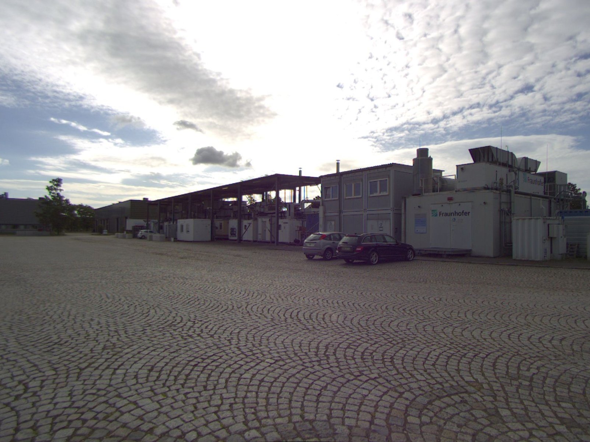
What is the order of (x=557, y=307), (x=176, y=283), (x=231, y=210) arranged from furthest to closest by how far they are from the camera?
(x=231, y=210)
(x=176, y=283)
(x=557, y=307)

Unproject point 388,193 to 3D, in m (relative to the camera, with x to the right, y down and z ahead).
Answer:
(6.33, -1.75, 24.35)

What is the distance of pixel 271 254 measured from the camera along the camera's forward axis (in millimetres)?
21883

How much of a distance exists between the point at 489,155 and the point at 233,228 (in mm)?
33446

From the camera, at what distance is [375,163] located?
25109mm

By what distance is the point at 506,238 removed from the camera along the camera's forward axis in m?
20.2

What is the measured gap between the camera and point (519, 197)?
70.2ft

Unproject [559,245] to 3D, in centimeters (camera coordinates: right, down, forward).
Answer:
(1325, 118, 1789)

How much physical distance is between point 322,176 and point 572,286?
68.4ft

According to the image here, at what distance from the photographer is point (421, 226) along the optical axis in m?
22.4

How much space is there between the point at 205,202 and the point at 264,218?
15813 mm

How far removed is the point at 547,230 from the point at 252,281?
1575 cm

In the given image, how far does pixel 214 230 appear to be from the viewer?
2069 inches

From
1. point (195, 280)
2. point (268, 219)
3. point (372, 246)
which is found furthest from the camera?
point (268, 219)

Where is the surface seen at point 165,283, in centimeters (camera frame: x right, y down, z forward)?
(-318, 147, 899)

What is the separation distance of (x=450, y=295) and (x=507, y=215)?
50.3 feet

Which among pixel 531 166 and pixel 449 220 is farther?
pixel 531 166

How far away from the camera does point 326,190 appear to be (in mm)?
29935

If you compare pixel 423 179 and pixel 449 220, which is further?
pixel 423 179

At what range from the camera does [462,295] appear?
25.4 ft

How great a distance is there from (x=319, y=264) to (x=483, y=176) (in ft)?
34.8

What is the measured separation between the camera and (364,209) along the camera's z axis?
26109 millimetres
